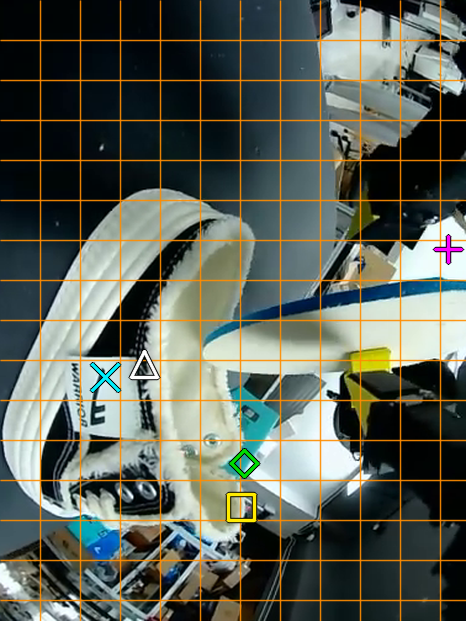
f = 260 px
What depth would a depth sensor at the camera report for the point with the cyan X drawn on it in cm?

Estimated at 9.1 centimeters.

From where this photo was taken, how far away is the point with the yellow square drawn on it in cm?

12.3 centimeters.

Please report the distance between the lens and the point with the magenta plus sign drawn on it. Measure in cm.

237.6 centimeters or so.

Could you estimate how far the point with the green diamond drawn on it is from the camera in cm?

Somewhere near 41.4 centimeters.

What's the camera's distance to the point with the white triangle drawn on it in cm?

I'd estimate 9.1 centimeters.

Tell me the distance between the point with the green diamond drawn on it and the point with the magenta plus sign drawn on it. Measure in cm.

roughly 349.0 centimeters

